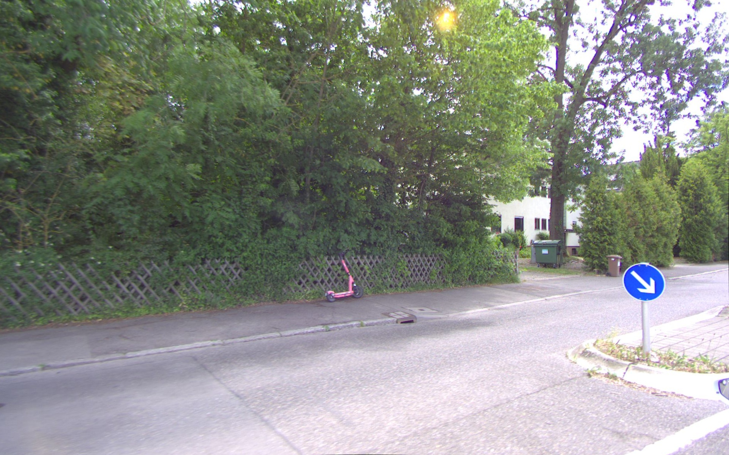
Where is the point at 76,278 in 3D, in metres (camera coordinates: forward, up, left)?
(6.63, -0.82, 5.15)

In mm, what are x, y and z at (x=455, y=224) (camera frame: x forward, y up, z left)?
(12149, 187, -2858)

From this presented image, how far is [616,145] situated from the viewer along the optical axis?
22.2 meters

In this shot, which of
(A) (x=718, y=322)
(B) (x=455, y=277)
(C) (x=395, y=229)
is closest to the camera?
(A) (x=718, y=322)

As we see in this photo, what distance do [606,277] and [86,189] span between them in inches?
676

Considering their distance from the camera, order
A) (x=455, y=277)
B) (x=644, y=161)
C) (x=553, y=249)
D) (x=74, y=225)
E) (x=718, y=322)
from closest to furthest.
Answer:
(x=718, y=322) < (x=74, y=225) < (x=455, y=277) < (x=553, y=249) < (x=644, y=161)

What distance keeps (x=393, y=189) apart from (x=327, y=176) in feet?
8.09

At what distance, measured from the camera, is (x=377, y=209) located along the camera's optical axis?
34.5ft

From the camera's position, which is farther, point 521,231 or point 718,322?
point 521,231

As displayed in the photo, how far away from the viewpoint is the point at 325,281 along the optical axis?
9.52 meters

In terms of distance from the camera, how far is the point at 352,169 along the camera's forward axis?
10.6 m

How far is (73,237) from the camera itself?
7.70 m

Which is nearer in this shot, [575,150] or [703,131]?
[575,150]

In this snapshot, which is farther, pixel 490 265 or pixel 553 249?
pixel 553 249

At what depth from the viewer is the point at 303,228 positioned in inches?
391

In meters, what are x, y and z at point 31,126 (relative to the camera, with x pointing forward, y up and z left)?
(7.20, 1.92, 6.46)

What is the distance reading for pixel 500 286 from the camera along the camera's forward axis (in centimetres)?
1172

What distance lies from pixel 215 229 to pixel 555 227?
826 inches

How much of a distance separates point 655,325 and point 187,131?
921cm

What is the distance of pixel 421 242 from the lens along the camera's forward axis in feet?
37.7

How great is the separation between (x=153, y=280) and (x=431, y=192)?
9.28 m

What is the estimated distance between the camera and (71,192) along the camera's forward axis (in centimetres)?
722

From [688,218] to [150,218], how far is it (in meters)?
33.1
